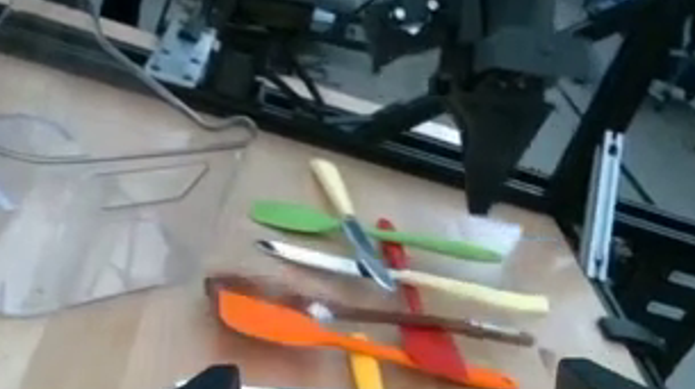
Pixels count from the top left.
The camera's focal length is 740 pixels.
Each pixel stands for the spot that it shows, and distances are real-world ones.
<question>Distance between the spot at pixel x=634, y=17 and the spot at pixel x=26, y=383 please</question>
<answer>about 594 mm</answer>
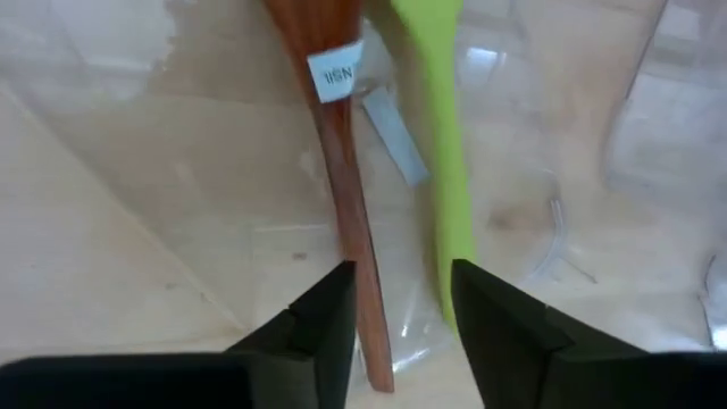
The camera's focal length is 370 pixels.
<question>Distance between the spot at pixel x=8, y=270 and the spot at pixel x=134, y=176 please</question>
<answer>about 48 mm</answer>
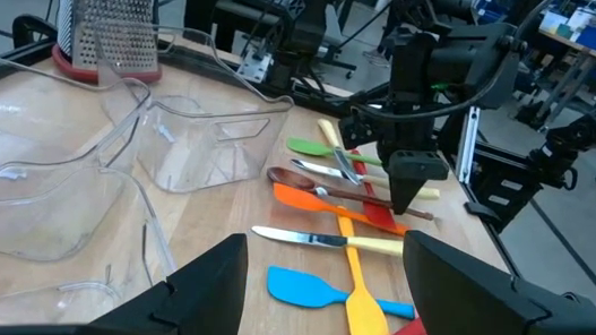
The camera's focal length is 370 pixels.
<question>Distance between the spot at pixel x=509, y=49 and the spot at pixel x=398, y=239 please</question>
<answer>about 240 mm</answer>
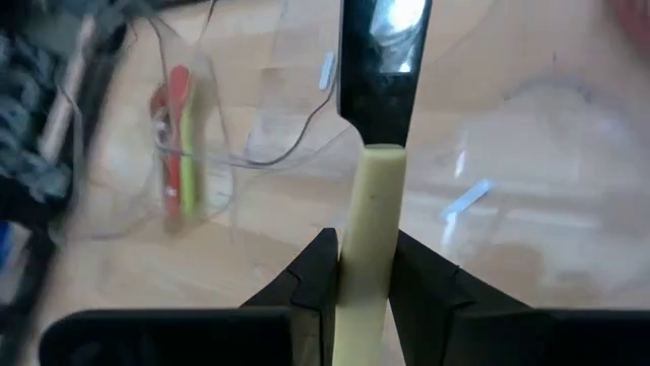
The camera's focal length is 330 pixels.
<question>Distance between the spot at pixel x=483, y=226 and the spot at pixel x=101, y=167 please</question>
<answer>about 570 mm</answer>
